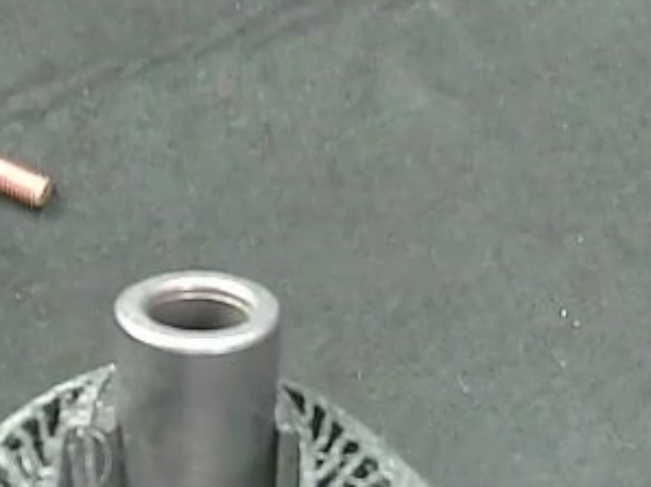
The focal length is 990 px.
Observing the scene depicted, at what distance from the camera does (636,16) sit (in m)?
0.29

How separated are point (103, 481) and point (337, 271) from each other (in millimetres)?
161

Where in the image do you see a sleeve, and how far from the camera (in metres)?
(195, 440), 0.115 metres

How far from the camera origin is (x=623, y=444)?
0.26 meters

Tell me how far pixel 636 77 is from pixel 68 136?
159 mm

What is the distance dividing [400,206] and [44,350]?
0.11 metres

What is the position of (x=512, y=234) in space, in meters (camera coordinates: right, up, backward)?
(0.049, 0.002, -0.273)

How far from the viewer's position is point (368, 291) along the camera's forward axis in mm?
271

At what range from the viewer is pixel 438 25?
0.29m

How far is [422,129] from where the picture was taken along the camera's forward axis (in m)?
0.28

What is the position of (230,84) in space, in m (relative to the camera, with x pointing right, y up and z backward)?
(-0.027, 0.046, -0.286)

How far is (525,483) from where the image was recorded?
258 mm

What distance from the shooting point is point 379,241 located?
10.78 inches

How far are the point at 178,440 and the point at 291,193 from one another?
168mm

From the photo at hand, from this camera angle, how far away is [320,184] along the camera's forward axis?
27.8 centimetres
